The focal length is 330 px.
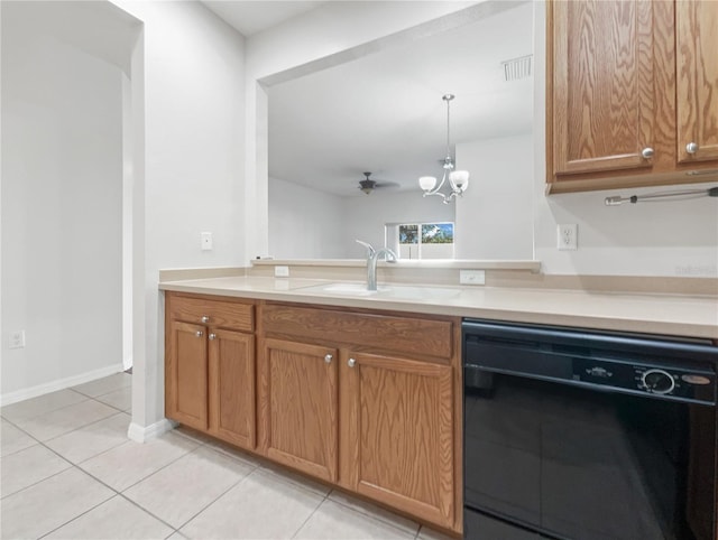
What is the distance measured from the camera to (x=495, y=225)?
416 cm

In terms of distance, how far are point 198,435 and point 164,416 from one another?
0.77 ft

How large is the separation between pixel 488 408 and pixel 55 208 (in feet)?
10.6

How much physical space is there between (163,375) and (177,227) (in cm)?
89

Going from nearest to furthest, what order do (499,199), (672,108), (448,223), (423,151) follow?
1. (672,108)
2. (499,199)
3. (423,151)
4. (448,223)

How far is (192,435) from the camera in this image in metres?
1.92

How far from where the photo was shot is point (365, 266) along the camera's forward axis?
6.48 ft

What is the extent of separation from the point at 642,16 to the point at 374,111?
2.82 m

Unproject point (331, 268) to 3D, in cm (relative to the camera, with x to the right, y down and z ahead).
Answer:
(-18, -1, 213)

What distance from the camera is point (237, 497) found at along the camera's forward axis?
4.68 feet

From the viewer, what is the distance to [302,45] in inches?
85.9

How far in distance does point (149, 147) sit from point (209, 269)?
79 centimetres

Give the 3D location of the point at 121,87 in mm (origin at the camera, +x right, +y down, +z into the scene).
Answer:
(-2016, -1549, 2793)

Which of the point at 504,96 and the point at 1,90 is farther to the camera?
the point at 504,96

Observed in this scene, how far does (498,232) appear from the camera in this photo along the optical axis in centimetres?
413

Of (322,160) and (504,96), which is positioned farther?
(322,160)

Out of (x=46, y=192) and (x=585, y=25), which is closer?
(x=585, y=25)

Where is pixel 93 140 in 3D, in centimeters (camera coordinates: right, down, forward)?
(-220, -107, 272)

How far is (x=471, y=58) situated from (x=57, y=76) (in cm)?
317

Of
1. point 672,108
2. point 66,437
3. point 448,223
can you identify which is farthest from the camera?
point 448,223

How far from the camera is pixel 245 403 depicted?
1.61 metres

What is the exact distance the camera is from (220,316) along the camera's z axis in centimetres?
169

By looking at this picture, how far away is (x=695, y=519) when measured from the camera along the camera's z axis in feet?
2.72
